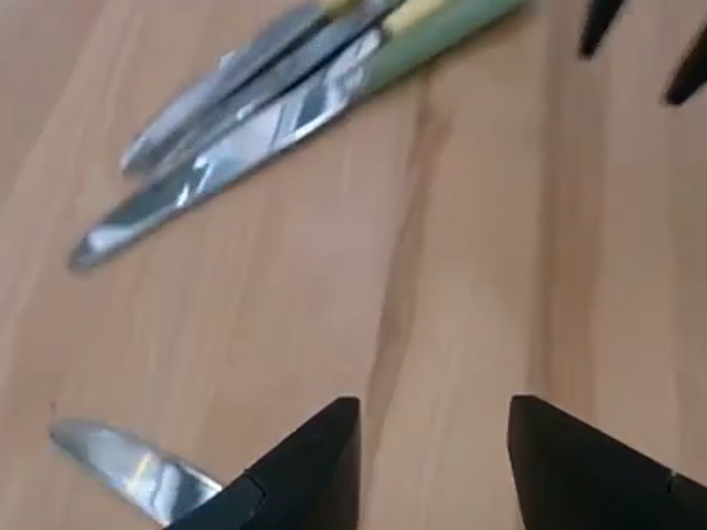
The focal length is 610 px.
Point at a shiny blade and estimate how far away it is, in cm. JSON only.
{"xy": [306, 108], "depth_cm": 23.0}
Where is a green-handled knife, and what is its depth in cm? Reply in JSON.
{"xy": [441, 13], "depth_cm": 24.8}
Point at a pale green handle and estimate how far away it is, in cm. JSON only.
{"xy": [417, 43], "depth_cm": 24.1}
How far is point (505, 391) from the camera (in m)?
0.185
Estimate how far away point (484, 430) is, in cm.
17.9
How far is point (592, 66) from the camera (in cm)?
24.3
